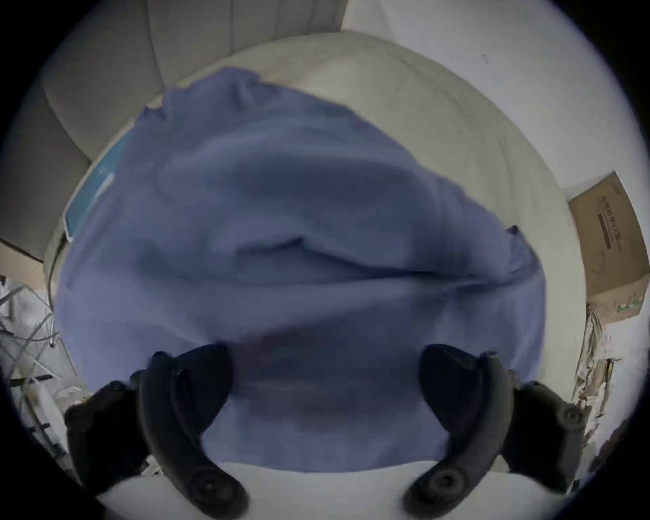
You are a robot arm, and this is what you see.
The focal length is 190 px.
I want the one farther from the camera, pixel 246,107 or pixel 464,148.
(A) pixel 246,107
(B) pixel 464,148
B
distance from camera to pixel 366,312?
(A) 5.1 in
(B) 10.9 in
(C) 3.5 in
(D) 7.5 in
A
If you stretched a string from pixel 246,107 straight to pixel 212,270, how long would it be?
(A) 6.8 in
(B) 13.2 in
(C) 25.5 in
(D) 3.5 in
A
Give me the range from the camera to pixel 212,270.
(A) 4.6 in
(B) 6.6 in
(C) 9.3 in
A
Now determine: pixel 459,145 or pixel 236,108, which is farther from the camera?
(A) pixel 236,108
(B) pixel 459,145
B
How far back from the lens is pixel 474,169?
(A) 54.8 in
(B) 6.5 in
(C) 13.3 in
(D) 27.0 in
B
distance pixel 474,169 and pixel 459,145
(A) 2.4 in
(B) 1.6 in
B
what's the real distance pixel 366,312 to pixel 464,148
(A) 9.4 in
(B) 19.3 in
A
